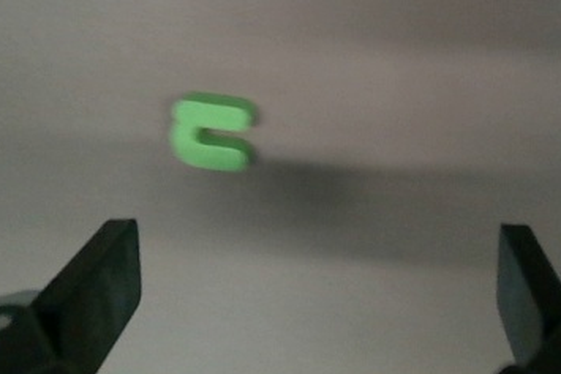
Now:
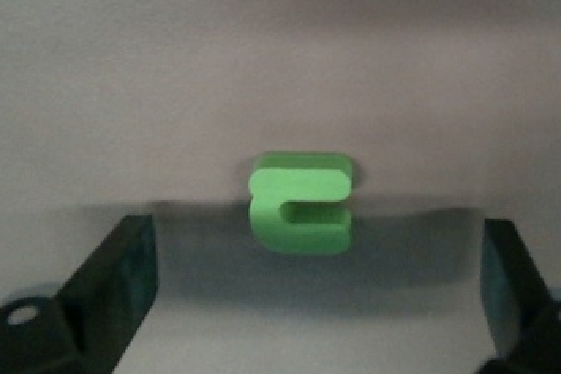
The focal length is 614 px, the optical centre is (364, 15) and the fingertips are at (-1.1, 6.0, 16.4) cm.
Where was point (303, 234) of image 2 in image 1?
[210, 153]
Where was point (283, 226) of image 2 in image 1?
[195, 145]
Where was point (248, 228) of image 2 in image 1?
[167, 142]
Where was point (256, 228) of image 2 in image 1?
[173, 143]
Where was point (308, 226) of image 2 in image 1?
[214, 147]
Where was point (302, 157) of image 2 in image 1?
[215, 96]
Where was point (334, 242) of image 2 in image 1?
[231, 161]
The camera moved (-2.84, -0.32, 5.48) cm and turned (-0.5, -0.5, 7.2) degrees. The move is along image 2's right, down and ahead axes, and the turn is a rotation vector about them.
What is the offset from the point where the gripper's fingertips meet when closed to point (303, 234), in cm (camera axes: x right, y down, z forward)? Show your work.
Match in image 1: (210, 153)
Lens distortion: small
With the camera's turn undone = (210, 153) rotated by (0.5, 0.5, -7.2) degrees = (234, 165)
Parallax in x = 234 - 303 = -69 px
Pixels from centre = 234 - 364 = -130 px
Depth = (focal length * move right - pixels from centre * move ahead) / parallax = (614 * (-2.84) - (-130) * 5.48) / (-69) = (-1743.76 - (-712.4)) / (-69) = -1031.36 / (-69) = 14.9 cm
Right of the camera = (x - centre x) * depth / focal length = (303 - 364) * 14.9 / 614 = -1.5 cm
Down from the camera = (y - centre y) * depth / focal length = (234 - 15) * 14.9 / 614 = 5.3 cm
From the fingertips = (right, down, depth) - fingertips = (-1.5, 5.3, 14.9) - (-1.1, 6.0, 16.4) = (-0.4, -0.7, -1.5) cm
Would the fingertips close on that exact spot? yes
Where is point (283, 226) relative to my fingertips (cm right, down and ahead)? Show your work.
Match in image 1: (195, 145)
Lens distortion: small
With the camera's turn undone = (195, 145) rotated by (0.5, 0.5, -7.2) degrees = (218, 159)
Parallax in y = 159 - 226 = -67 px
Pixels from centre = 159 - 15 = 144 px
Depth = (focal length * move down - pixels from centre * move ahead) / parallax = (614 * (-0.32) - 144 * 5.48) / (-67) = (-196.48 - 789.12) / (-67) = -985.6 / (-67) = 14.7 cm
Right of the camera = (x - centre x) * depth / focal length = (283 - 364) * 14.7 / 614 = -1.9 cm
Down from the camera = (y - centre y) * depth / focal length = (226 - 15) * 14.7 / 614 = 5.1 cm
From the fingertips = (right, down, depth) - fingertips = (-1.9, 5.1, 14.7) - (-1.1, 6.0, 16.4) = (-0.8, -0.9, -1.7) cm
Would the fingertips close on that exact spot? maybe
